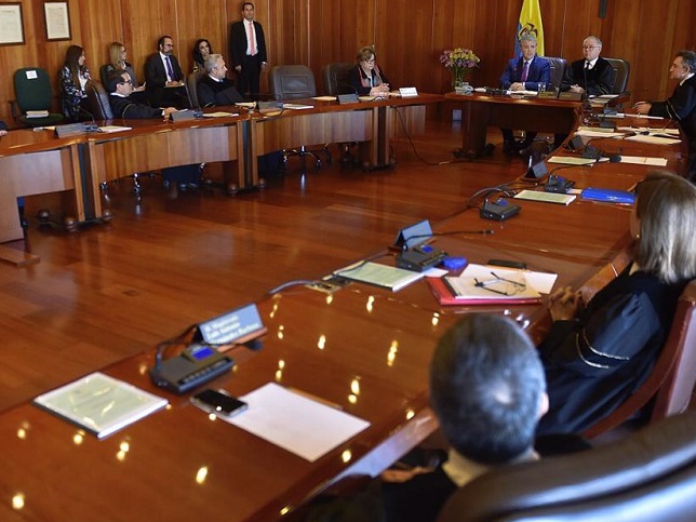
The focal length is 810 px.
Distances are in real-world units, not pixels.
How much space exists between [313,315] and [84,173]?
3594 millimetres

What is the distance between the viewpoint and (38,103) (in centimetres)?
753

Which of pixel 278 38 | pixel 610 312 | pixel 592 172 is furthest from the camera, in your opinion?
pixel 278 38

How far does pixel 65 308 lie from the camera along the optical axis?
3.95 m

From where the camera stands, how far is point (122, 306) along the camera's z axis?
3996 millimetres

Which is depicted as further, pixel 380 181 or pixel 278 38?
pixel 278 38

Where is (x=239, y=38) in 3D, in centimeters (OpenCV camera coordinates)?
(-128, -262, 951)

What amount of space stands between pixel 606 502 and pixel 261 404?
0.88 meters

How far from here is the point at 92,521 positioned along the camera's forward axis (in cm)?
131

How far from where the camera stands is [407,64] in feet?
35.1

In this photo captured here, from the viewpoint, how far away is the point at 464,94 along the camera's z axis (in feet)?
24.5

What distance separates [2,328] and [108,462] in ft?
8.23

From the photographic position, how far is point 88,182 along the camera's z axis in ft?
17.5

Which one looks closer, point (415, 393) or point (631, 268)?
point (415, 393)

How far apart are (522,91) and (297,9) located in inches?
169

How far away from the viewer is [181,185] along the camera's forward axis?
6.62 m

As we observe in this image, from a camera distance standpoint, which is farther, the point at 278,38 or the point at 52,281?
the point at 278,38

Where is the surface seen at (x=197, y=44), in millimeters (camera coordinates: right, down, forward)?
(-1698, -2429, 9044)

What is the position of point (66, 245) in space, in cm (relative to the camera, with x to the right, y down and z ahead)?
(-178, -10, 501)

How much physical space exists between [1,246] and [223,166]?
209cm

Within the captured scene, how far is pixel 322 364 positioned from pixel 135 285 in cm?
262

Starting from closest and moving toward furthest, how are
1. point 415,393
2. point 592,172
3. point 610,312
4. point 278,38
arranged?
point 415,393
point 610,312
point 592,172
point 278,38

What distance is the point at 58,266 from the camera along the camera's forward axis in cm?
460
